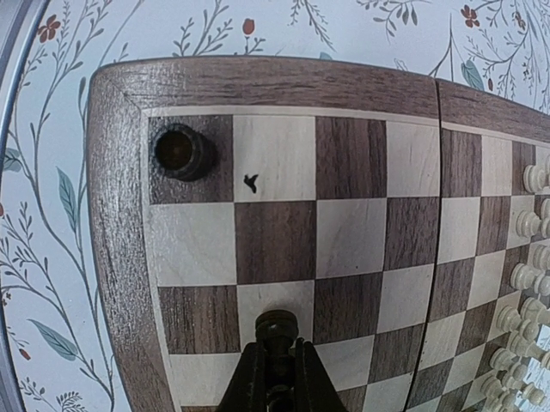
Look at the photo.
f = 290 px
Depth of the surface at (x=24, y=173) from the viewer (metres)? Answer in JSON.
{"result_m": 0.106}
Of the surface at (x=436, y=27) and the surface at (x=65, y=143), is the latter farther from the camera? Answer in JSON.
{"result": false}
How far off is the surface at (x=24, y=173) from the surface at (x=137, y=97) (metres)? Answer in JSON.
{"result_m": 0.078}
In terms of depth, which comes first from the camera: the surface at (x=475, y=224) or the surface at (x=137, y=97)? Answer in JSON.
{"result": "surface at (x=137, y=97)"}
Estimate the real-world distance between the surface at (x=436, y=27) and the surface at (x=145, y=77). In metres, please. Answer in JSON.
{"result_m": 0.161}
